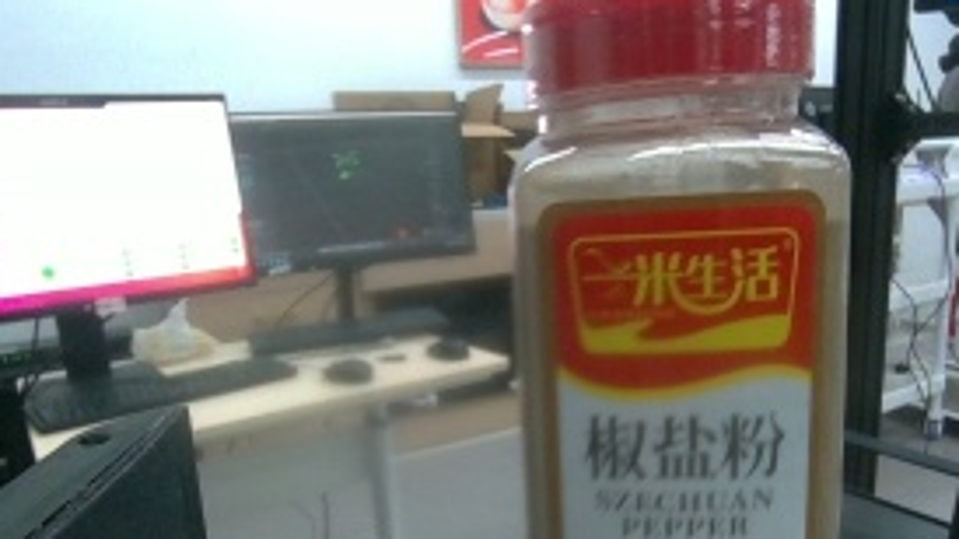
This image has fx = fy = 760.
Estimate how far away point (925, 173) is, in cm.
252.2
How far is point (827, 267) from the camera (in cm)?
15.3
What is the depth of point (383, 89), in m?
3.02
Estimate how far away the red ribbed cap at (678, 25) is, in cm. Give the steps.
True size ≈ 5.8 cm
Endpoints: (527, 36), (813, 16)
Size in pixels = √((813 - 527)² + (36 - 16)²) = 287 px
Distance from the camera = focal length × true size / size in pixels = 760 × 5.8 / 287 = 15.4 cm
